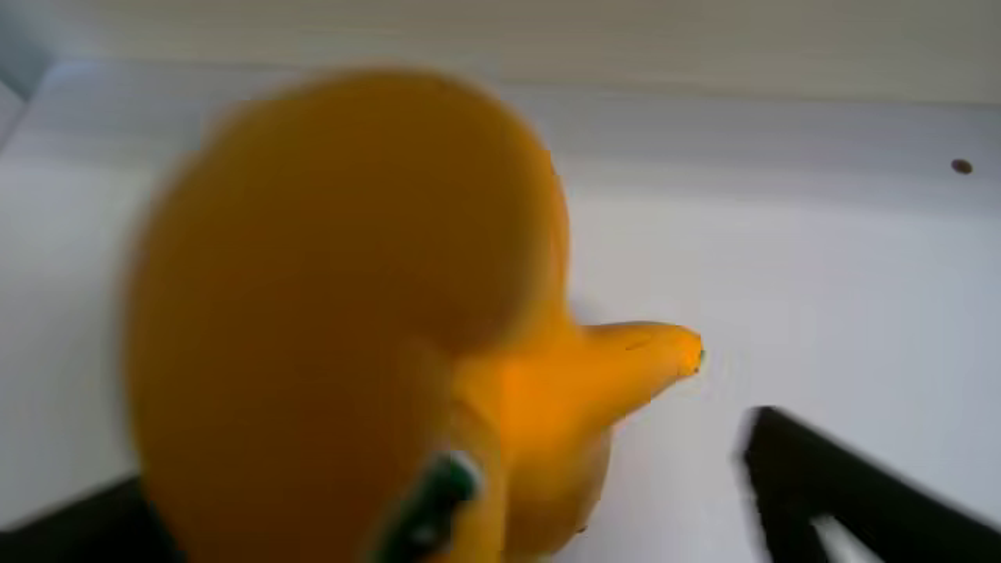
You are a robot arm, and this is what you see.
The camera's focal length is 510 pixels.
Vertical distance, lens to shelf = 7 inches
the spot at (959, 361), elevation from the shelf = 0 inches
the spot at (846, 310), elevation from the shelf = 0 inches
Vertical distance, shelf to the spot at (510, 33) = 1 inch
